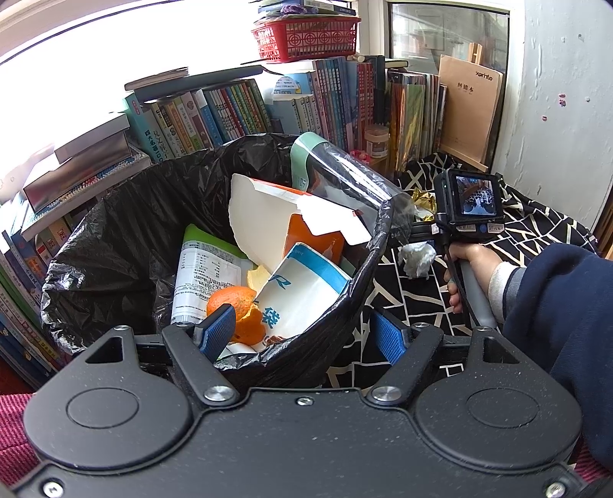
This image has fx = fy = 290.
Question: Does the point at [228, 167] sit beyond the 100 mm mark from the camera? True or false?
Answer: True

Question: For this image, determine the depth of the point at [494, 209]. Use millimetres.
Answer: It's about 288 mm away.

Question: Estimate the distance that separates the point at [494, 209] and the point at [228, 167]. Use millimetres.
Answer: Around 315 mm.

